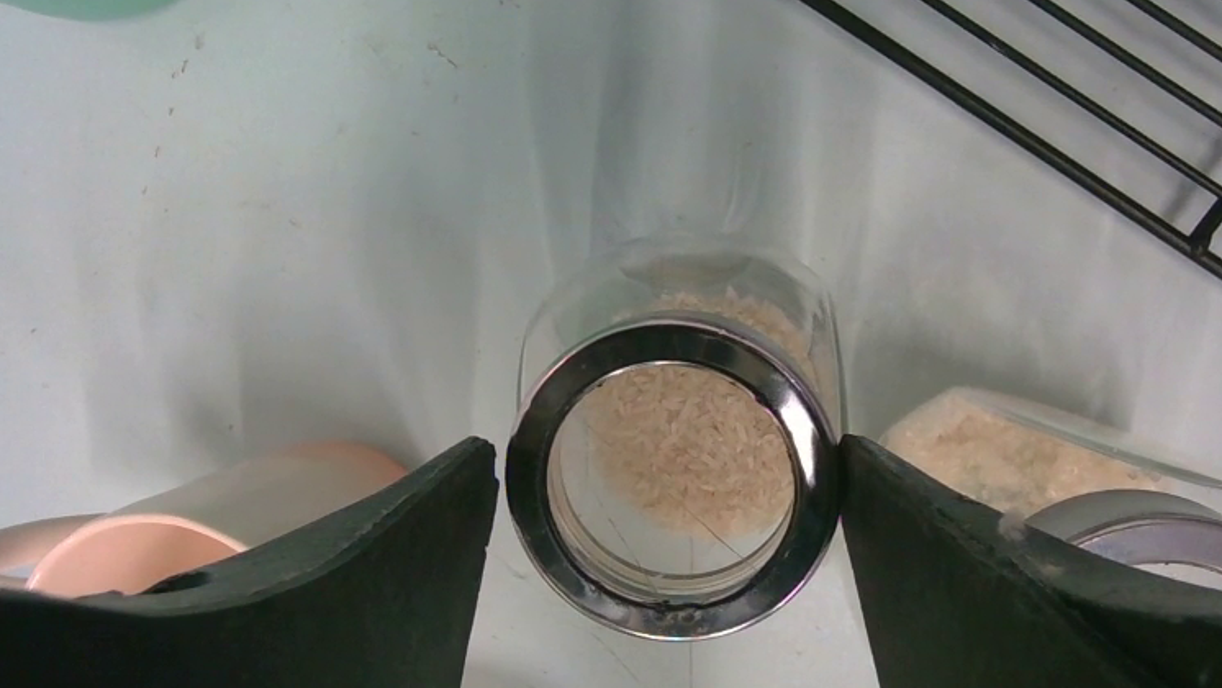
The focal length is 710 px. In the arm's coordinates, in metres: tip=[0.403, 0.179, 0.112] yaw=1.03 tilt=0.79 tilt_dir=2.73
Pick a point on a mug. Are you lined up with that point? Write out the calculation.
Mug: at (130, 549)
Going straight down, the gripper lands at: (702, 392)
Offset right in the picture ≈ -0.149 m
Offset up in the picture ≈ -0.036 m
Picture right, in the arm's axes = (cos(yaw), sin(yaw)) = (cos(1.03), sin(1.03)) = (0.515, 0.857)
Picture up, in the arm's axes = (-sin(yaw), cos(yaw)) = (-0.857, 0.515)
Move = offset right × picture right + offset up × picture up = -0.149 × (0.515, 0.857) + (-0.036) × (-0.857, 0.515) = (-0.046, -0.146) m
New position = tip + move = (0.403, 0.179) + (-0.046, -0.146) = (0.357, 0.033) m
Length of the move = √((-0.046)² + (-0.146)²) = 0.153 m
Lined up (within 0.02 m)? 0.153 ≥ 0.02, so no
